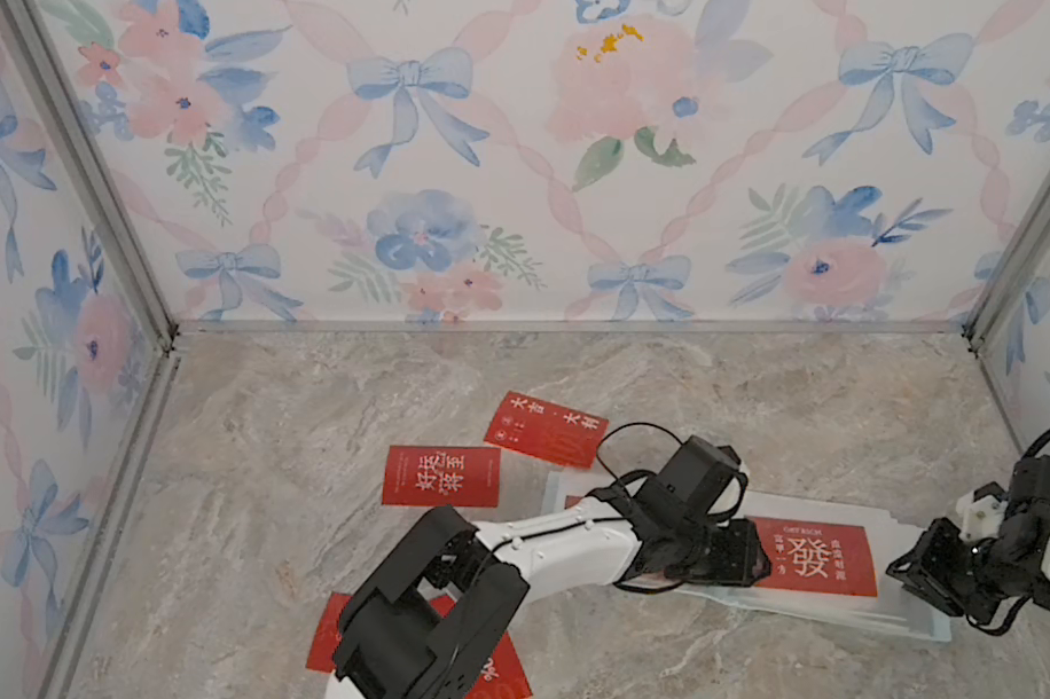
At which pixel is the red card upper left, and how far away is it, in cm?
(410, 471), 106.5 cm
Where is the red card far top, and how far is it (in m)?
(546, 429), 1.114 m
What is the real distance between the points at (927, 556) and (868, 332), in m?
0.464
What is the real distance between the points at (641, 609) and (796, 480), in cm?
27.4
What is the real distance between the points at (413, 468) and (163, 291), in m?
0.471
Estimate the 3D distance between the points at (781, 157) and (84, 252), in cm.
87.6
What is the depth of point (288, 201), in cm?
110.8
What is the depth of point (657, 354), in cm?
120.3
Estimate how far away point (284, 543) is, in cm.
101.0
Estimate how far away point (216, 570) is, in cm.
98.9
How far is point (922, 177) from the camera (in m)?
1.072
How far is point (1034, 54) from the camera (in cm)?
95.3
